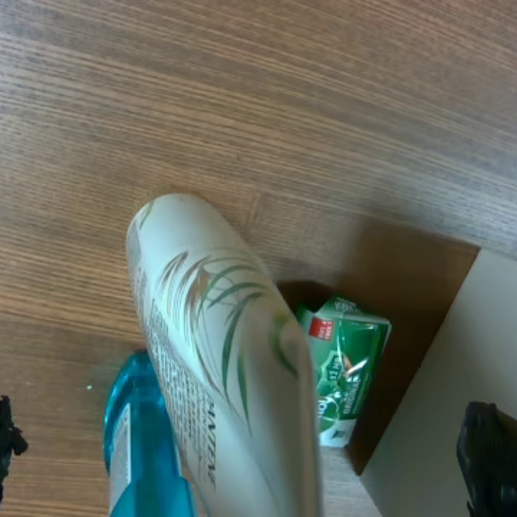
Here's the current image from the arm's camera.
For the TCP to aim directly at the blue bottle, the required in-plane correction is 3.4 centimetres to the left and 8.7 centimetres down.
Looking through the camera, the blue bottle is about 18.0 centimetres away.
